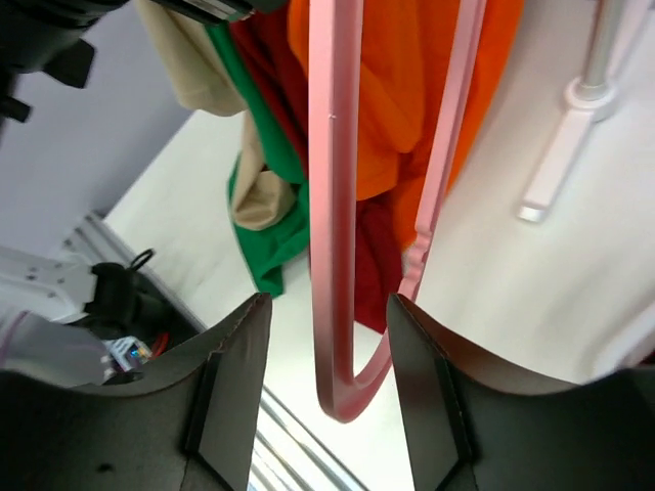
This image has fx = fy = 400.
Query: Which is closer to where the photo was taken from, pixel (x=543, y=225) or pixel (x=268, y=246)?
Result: pixel (x=543, y=225)
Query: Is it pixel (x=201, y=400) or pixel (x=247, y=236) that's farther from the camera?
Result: pixel (x=247, y=236)
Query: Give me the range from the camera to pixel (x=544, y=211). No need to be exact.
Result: around 456 mm
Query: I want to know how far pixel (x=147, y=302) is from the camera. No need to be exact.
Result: around 561 mm
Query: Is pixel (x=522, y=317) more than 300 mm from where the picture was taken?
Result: yes
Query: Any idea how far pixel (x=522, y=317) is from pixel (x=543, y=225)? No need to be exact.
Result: around 115 mm
